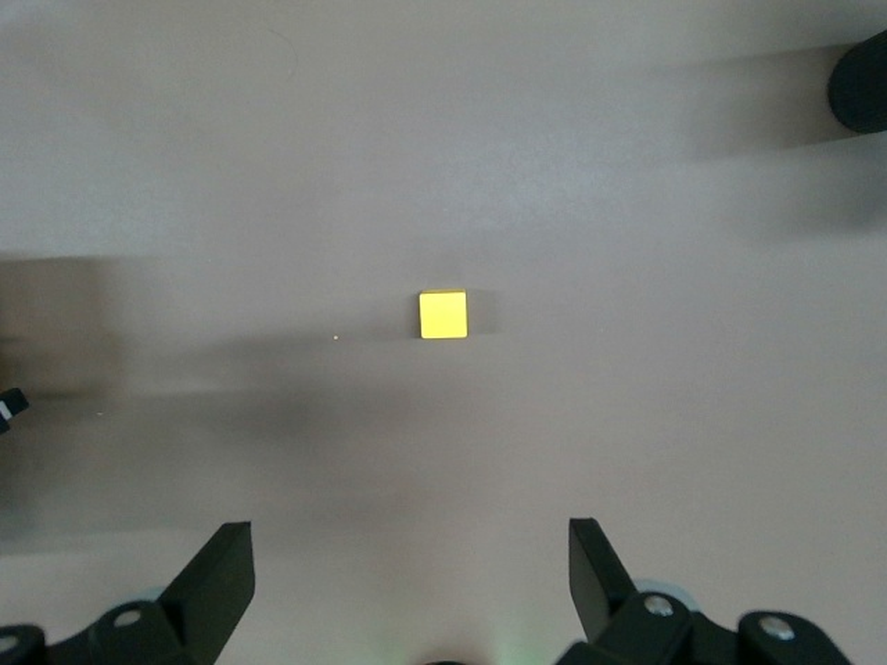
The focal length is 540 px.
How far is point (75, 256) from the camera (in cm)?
62.9
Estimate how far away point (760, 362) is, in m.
0.63
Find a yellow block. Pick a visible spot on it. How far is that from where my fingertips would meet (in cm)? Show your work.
Where the fingertips would meet: pixel (411, 529), depth ≈ 16.4 cm
Yellow block: pixel (441, 308), depth ≈ 57.6 cm
Forward = object depth − fingertip depth = 57.6 − 16.4 = 41.2 cm
Right of the fingertips ≈ 0.5 cm
Down from the fingertips ≈ -8.8 cm
Distance = √(forward² + right² + down²) = √(41.2² + 0.5² + (-8.8)²) = 42.1 cm
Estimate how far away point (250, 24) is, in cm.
57.8
